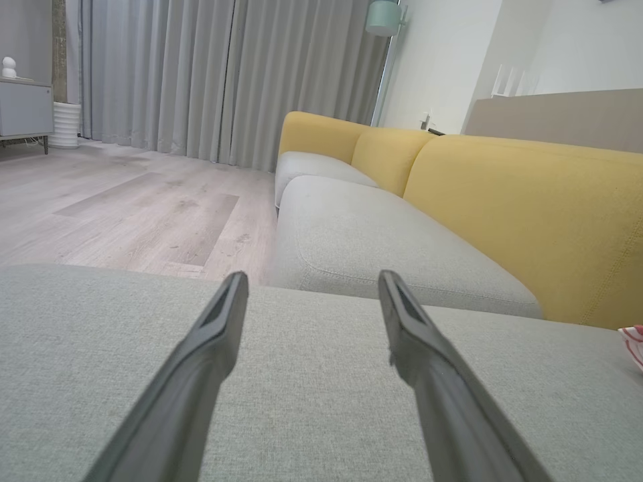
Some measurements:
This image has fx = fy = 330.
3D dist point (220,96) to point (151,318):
11.4 ft
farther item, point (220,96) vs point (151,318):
point (220,96)
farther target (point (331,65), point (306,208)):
point (331,65)
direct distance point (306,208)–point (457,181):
2.1 ft
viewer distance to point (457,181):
4.1 ft
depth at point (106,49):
10.0 ft
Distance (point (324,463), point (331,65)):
12.2 ft
